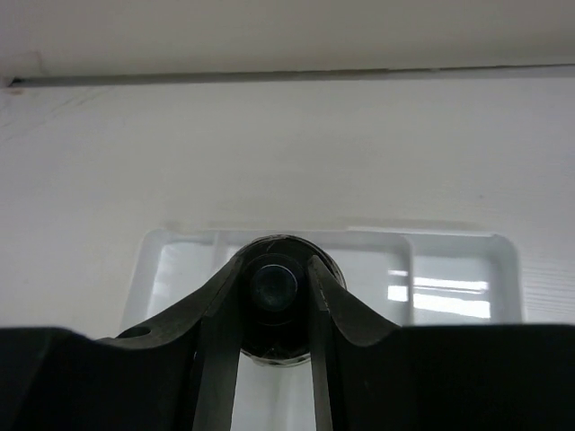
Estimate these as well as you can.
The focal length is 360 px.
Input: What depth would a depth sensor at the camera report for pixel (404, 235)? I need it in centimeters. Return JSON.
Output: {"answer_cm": 30.1}
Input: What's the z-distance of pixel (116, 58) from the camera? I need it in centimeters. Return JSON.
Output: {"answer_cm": 49.2}
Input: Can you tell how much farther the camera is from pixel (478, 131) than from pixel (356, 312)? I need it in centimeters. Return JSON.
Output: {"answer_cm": 27.7}
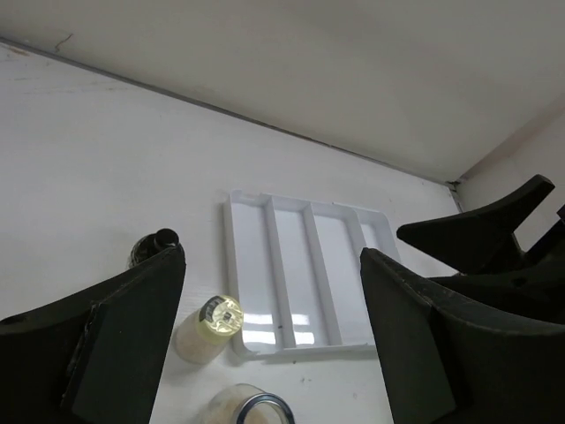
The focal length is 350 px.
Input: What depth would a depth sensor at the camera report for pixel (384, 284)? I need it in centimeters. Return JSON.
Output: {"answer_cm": 11.3}
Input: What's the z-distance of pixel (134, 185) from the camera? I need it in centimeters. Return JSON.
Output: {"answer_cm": 53.0}
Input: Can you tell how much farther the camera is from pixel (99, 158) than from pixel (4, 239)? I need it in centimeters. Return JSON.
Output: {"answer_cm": 11.7}
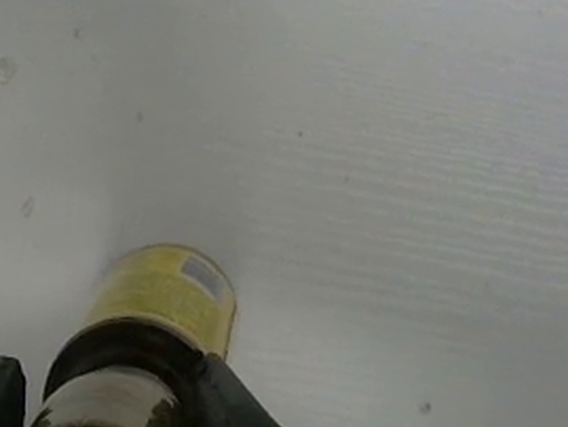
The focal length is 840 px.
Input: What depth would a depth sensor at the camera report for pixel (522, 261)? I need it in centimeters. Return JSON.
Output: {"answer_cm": 28.1}
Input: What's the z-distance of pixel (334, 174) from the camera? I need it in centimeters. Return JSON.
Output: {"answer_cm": 27.5}
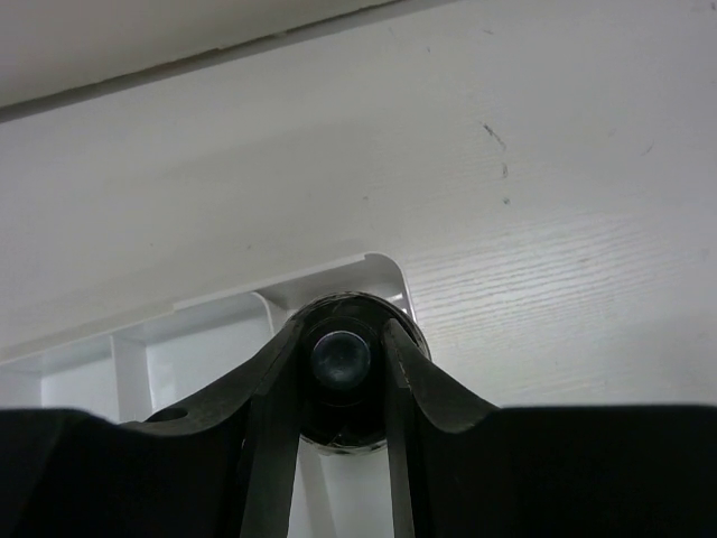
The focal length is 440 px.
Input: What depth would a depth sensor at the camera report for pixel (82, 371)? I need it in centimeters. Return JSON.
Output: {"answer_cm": 29.5}
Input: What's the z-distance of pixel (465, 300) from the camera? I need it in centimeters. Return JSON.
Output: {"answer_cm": 27.2}
